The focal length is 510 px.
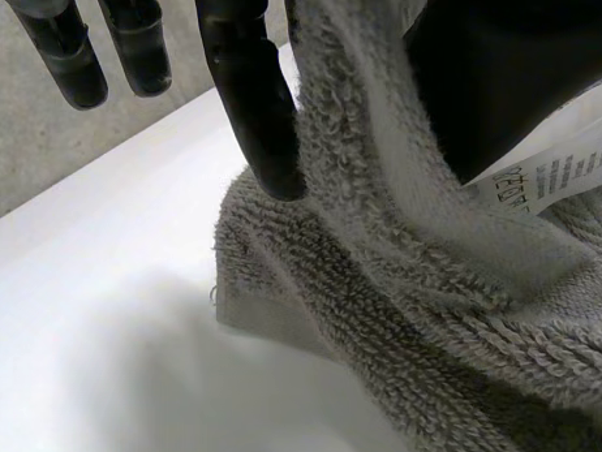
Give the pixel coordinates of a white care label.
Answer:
(563,166)

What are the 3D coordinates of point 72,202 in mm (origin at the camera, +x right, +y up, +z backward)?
(-208, 21, -466)

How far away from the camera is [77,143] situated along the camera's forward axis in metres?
0.558

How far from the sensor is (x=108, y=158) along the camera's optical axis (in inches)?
21.59

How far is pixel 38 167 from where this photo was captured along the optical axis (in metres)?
0.538

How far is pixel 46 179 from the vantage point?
1.786ft

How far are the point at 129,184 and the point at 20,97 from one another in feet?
0.597

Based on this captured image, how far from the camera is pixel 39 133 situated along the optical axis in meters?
0.533

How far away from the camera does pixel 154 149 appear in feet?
1.659

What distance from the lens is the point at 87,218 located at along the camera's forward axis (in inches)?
16.04

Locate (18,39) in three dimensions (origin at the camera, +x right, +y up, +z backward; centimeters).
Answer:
(-27.8, 18.4, -50.8)

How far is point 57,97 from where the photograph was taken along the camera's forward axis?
0.538m
